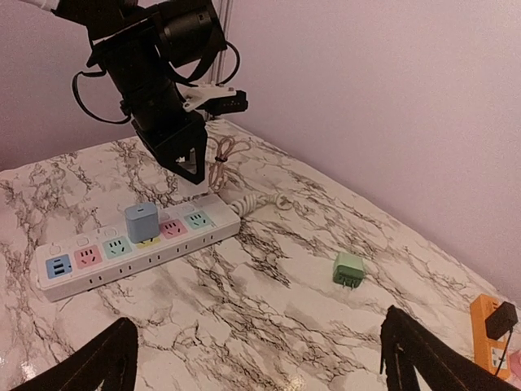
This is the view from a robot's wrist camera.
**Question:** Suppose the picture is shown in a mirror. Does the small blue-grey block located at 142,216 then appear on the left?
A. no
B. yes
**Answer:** A. no

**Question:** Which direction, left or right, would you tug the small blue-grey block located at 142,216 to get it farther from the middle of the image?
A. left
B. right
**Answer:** A. left

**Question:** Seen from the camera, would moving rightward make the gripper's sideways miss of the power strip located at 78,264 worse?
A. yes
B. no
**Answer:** A. yes

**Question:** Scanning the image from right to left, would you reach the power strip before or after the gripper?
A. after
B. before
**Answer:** A. after

